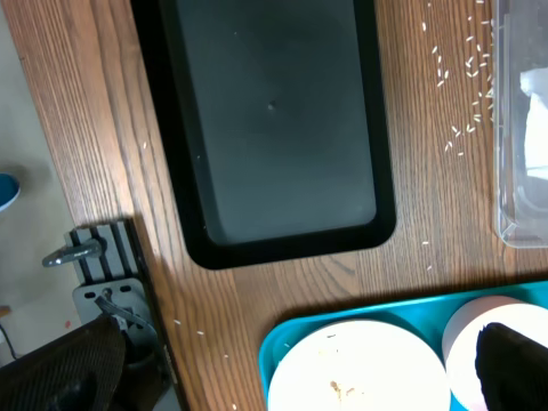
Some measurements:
What's the range from the camera to pixel <481, 251>? Use mm.
356 mm
Determine whether pixel <21, 235> is positioned farther from the camera than pixel <216, 192>.
yep
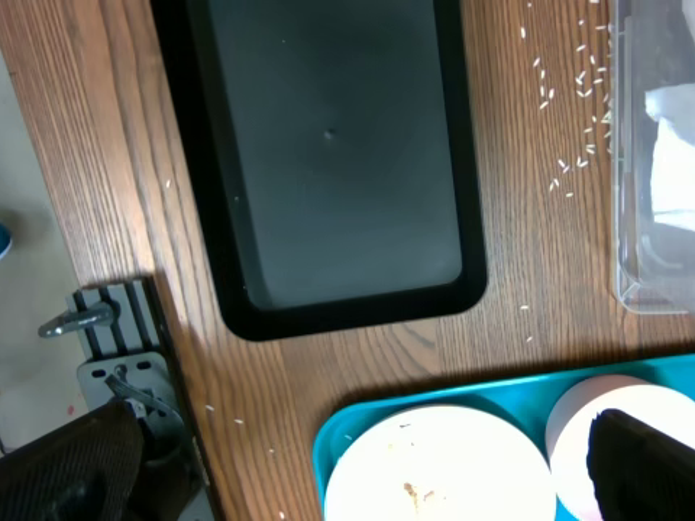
What's the range from the camera to pixel <39, 164>? Use mm.
355 mm
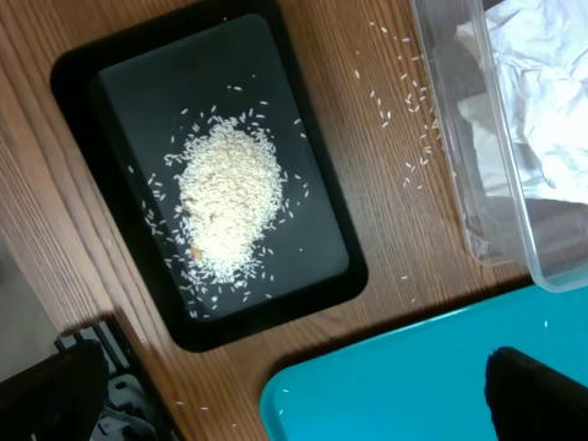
What's the range from the camera to pixel <41, 80>? Use mm.
341 mm
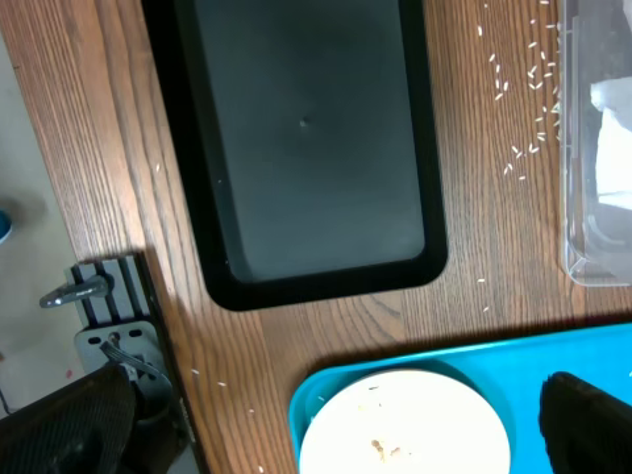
What's the range from the camera to pixel <312, 304>? Use mm.
374 mm
